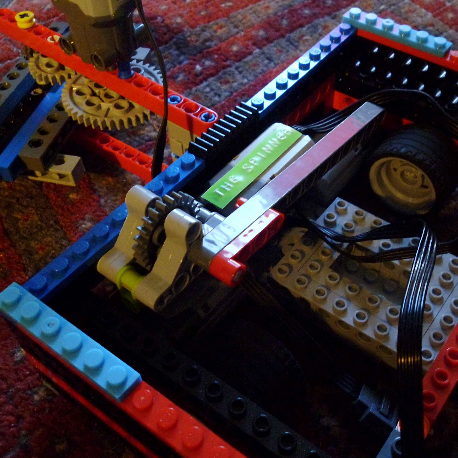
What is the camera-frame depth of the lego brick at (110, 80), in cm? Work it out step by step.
Edges: (0, 16), (211, 126)
Physical span parallel to the image plane ≈ 9.9 cm
Span in pixels = sqrt((211 - 0)^2 + (126 - 16)^2) = 238 px
Focal length ≈ 540 px
Depth = focal length * physical span / span in pixels = 540 * 9.9 / 238 = 22.5 cm
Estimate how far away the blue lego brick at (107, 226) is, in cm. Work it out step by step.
Edges: (33, 295), (200, 158)
Physical span parallel to the image plane ≈ 6.8 cm
Span in pixels = sqrt((200 - 33)^2 + (295 - 158)^2) = 216 px
Depth = focal length * physical span / span in pixels = 540 * 6.8 / 216 = 17.0 cm
